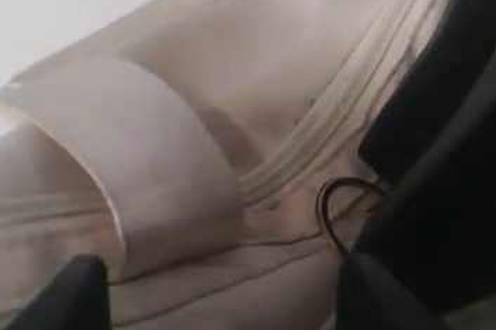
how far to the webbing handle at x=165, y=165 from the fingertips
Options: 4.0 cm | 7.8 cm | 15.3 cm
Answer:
4.0 cm
